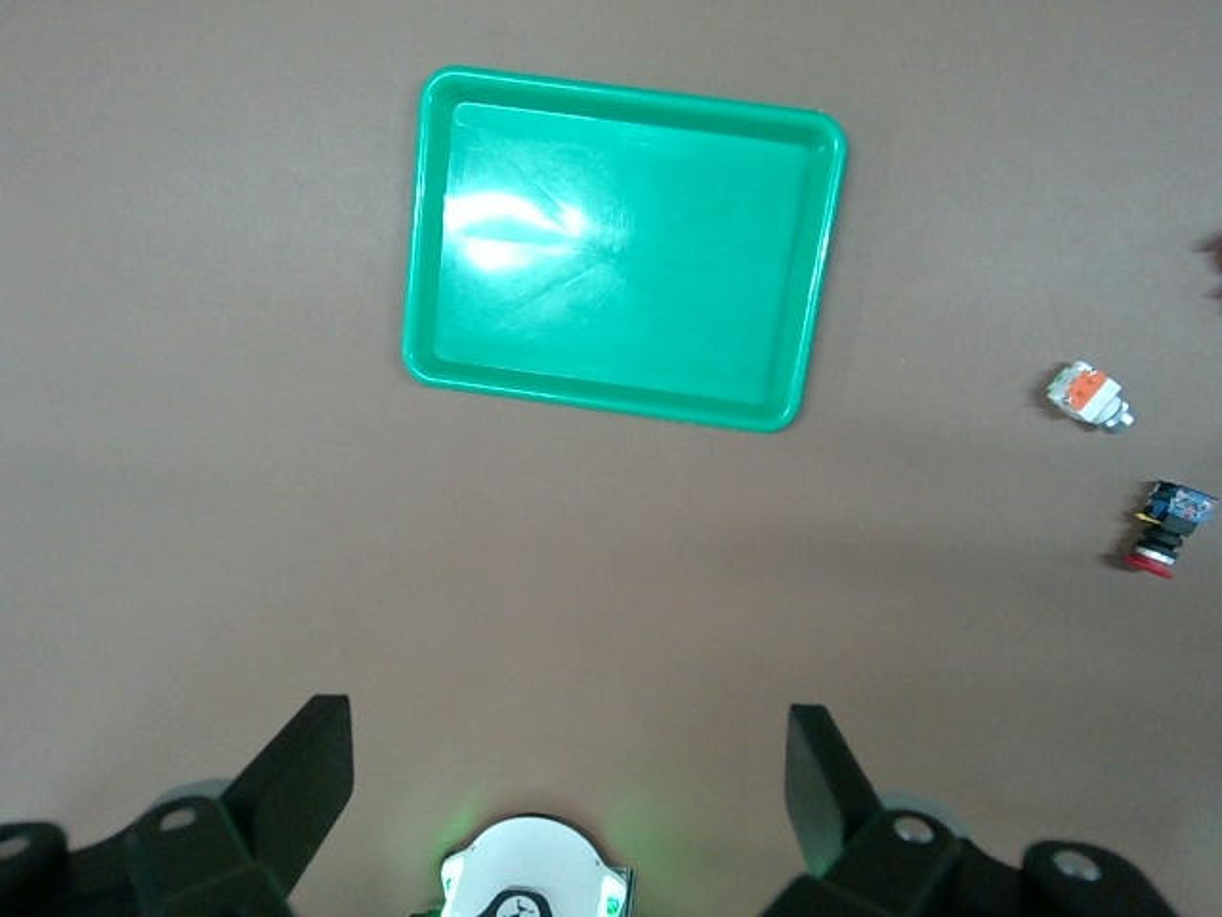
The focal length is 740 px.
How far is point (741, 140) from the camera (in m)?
0.596
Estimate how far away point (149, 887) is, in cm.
8.8
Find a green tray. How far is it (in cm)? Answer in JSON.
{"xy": [621, 243], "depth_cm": 61.9}
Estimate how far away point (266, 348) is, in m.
0.654
